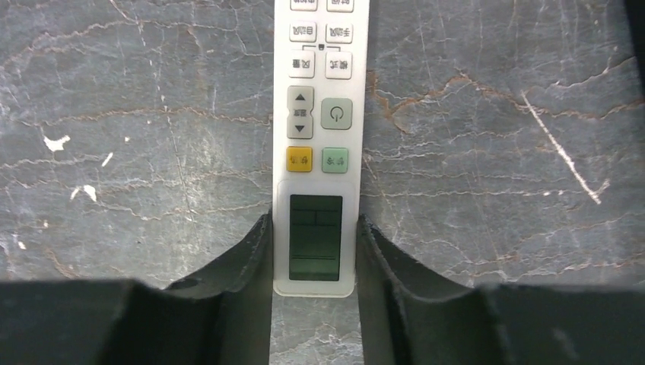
Prompt: How far away does the spot at pixel (318, 321) sit from the point where this was shot?
(1) 3.7 inches (2) 20.0 inches (3) 11.4 inches (4) 6.5 inches
Response: (4) 6.5 inches

Prompt: Identify the one closer to the camera: the spot at pixel (298, 268) or the spot at pixel (284, 334).
(1) the spot at pixel (284, 334) (2) the spot at pixel (298, 268)
Response: (2) the spot at pixel (298, 268)

Prompt: How long would a straight line from the spot at pixel (284, 334) to the spot at pixel (74, 93) be?
(1) 5.8 inches (2) 11.6 inches
Response: (1) 5.8 inches

Prompt: Find the depth of the spot at pixel (289, 122).
(1) 7.7 inches (2) 3.3 inches (3) 5.0 inches (4) 2.1 inches
Response: (3) 5.0 inches

Prompt: Which sits further from the lens, the spot at pixel (368, 159) or the spot at pixel (246, 254)?
(1) the spot at pixel (246, 254) (2) the spot at pixel (368, 159)
Response: (2) the spot at pixel (368, 159)

Prompt: From this vantage point, how far off is the spot at pixel (74, 93)?
(1) 22.2 inches (2) 11.1 inches (3) 5.5 inches (4) 2.8 inches
Response: (3) 5.5 inches

Prompt: Let me check the distance from the spot at pixel (289, 122) to the spot at pixel (318, 321).
(1) 1.5 inches (2) 0.9 inches (3) 3.9 inches (4) 2.4 inches
Response: (3) 3.9 inches

